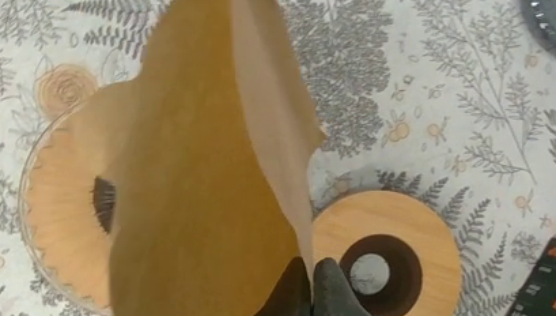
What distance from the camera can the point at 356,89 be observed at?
16.58 inches

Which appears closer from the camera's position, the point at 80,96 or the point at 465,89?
the point at 80,96

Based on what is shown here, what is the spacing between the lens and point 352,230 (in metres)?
0.390

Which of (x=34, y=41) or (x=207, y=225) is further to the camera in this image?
(x=34, y=41)

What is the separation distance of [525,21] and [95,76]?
0.309m

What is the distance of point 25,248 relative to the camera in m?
0.388

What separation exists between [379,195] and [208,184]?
0.275 m

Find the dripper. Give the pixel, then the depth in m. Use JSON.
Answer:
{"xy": [60, 209], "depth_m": 0.296}

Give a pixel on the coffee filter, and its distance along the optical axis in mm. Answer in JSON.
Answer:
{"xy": [205, 190], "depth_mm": 133}

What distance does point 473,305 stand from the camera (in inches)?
16.75

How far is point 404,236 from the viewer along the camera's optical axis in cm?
39.4

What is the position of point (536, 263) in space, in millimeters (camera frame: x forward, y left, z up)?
(432, -198, -80)

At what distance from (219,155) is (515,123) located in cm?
36.3

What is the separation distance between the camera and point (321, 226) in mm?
388

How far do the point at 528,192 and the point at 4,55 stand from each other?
1.242ft

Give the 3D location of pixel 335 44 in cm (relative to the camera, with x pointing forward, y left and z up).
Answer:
(42.0, -4.1, 8.0)

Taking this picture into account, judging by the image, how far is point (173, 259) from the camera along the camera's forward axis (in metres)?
0.138

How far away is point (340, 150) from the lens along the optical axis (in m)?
0.417

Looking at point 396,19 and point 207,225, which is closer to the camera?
point 207,225
